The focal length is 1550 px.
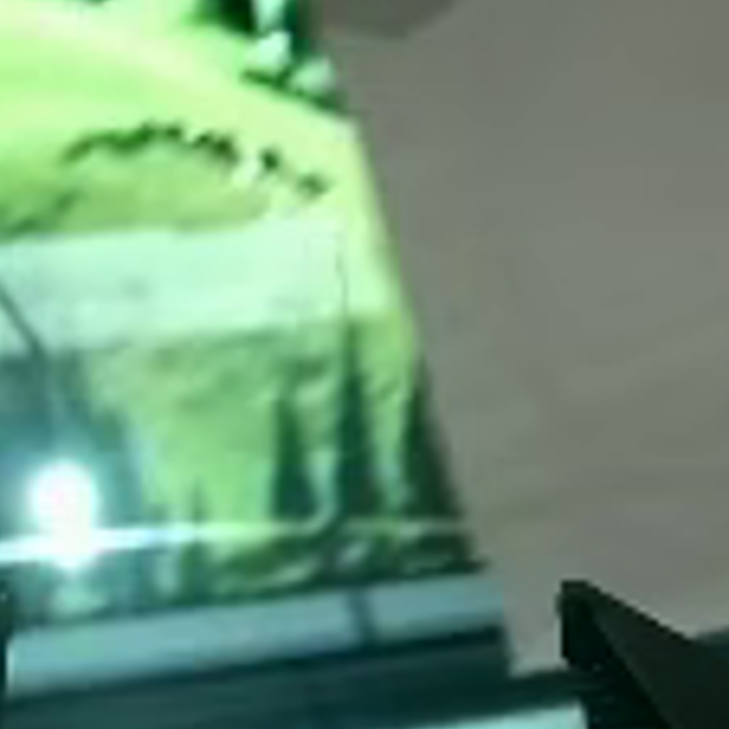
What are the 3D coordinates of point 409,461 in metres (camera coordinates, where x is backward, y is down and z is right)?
(-0.260, 0.016, 0.007)

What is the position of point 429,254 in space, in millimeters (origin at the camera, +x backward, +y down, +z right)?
(-245, -17, 10)

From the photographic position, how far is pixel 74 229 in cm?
22.8

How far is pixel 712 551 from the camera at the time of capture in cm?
28.4

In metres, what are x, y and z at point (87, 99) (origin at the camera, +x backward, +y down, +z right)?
(-0.220, -0.038, -0.040)

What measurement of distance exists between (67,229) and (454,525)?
0.282ft

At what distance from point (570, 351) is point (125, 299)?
0.075 m

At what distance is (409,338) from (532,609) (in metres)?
0.060

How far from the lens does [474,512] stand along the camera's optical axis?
268 millimetres

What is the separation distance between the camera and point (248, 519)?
257 mm

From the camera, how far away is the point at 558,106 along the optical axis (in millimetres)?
240

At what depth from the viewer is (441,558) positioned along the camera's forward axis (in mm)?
270

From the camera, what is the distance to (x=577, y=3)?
23.3cm

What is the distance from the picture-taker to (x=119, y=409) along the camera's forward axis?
0.243m

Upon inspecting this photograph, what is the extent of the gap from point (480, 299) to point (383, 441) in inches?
1.12

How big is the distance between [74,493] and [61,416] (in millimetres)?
14

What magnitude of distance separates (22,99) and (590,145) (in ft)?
0.287

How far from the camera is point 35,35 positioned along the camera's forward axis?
0.214 m
